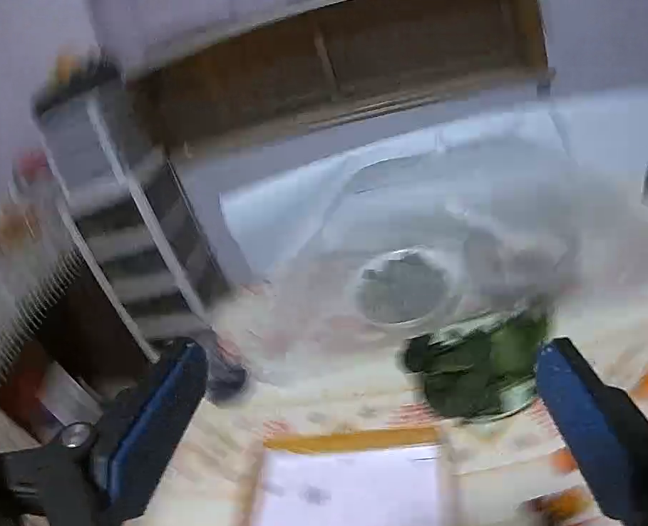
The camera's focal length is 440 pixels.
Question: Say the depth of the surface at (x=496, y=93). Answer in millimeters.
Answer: 1372 mm

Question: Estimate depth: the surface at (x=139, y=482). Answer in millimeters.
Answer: 78 mm

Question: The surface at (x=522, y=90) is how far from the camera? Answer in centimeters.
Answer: 135.3 cm

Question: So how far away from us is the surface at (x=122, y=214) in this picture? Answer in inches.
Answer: 57.1 in

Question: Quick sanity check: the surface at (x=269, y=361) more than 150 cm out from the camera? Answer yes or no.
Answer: no

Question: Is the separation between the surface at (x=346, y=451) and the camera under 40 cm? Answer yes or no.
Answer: no

